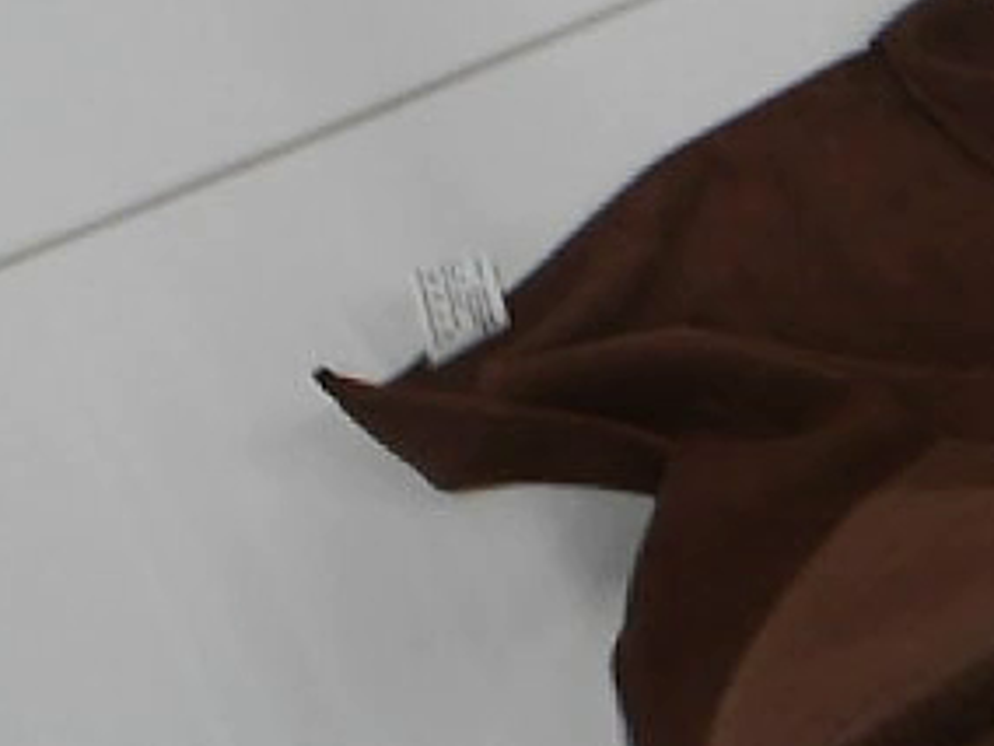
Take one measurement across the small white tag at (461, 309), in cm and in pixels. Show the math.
Actual size ≈ 2.6 cm
Opposite edges: (421, 316), (504, 302)
Size in pixels = √((504 − 421)² + (316 − 302)²) = 84 px
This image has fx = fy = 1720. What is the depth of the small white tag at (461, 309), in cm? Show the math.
Distance from the camera = focal length × actual size / size in pixels = 1720 × 2.6 / 84 = 53.2 cm
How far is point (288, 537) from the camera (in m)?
0.52
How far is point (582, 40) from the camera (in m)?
0.57
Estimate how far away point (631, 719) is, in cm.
49.3
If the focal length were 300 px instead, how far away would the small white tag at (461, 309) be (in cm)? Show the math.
Distance from the camera = focal length × actual size / size in pixels = 300 × 2.6 / 84 = 9.3 cm
